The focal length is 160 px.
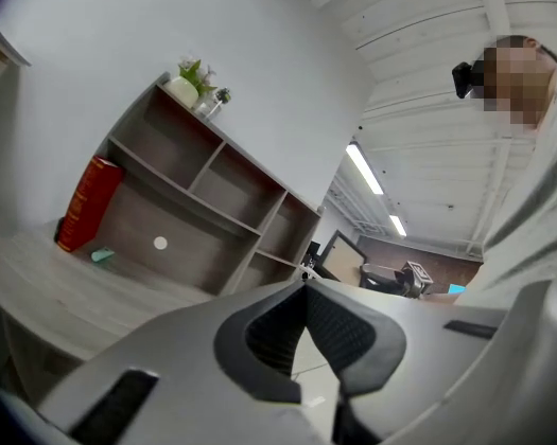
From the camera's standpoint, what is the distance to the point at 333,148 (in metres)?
0.926

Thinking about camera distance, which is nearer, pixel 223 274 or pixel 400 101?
pixel 223 274

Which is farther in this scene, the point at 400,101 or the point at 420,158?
the point at 420,158

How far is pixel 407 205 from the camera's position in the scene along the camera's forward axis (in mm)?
2717

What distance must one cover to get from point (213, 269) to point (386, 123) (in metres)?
2.281

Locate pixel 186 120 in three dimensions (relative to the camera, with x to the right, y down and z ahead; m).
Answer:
(-0.339, -0.352, 0.466)

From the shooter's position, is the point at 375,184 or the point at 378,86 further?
the point at 375,184

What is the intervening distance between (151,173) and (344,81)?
1.351 m

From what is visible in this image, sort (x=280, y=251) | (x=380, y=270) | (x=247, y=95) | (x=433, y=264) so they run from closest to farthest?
1. (x=380, y=270)
2. (x=247, y=95)
3. (x=280, y=251)
4. (x=433, y=264)

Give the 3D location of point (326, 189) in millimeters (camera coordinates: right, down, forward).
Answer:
(300, -208, 958)

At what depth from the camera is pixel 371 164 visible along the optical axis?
7.653ft

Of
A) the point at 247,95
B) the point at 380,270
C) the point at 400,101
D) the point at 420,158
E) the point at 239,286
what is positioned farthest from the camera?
the point at 420,158

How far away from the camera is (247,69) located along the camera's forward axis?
0.544 m

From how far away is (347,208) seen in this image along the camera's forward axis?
171.98 inches

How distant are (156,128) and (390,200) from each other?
3.821m

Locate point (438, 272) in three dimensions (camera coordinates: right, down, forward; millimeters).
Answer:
(4239, 1531, 3072)

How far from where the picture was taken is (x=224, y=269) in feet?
2.317

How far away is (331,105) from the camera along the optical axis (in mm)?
844

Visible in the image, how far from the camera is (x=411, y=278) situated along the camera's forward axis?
280 mm

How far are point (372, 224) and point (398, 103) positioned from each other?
3758 mm

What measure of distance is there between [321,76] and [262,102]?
534 mm

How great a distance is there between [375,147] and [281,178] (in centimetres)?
204.0

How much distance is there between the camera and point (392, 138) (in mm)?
1624
